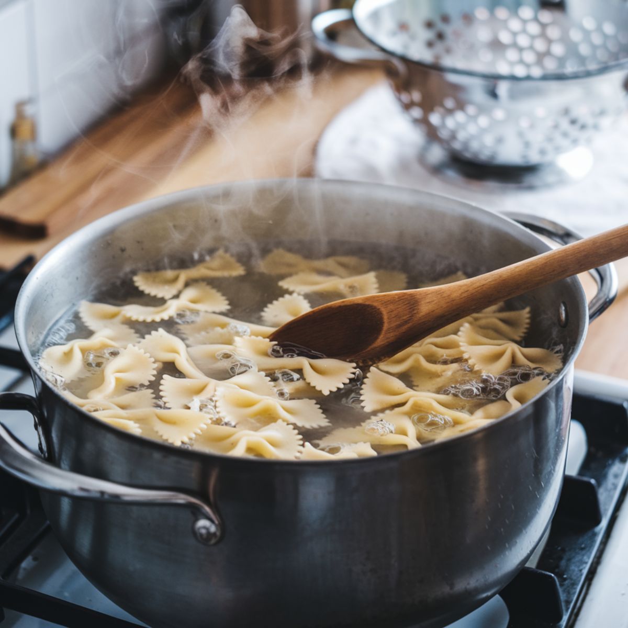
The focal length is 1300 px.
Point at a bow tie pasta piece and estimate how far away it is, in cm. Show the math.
Location: (153, 313)
Opposite edges: (82, 319), (224, 298)
Apparent size = sqrt((224 - 82)^2 + (319 - 298)^2) = 144 px
Physical size ≈ 6.4 cm
Distance from the camera = focal length * physical size / apparent size = 1300 * 6.4 / 144 = 57.8 cm
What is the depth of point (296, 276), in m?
0.60
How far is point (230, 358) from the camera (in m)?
0.55
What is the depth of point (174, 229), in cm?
58.2
